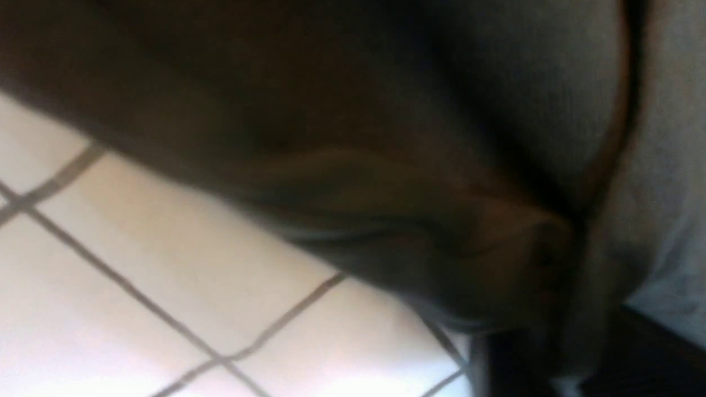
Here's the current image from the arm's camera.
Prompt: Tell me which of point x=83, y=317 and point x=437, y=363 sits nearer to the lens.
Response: point x=83, y=317

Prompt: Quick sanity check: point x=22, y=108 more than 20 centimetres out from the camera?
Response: no

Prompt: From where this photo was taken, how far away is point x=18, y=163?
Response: 7.6 centimetres

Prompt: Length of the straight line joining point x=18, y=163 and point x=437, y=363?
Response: 9.6 centimetres

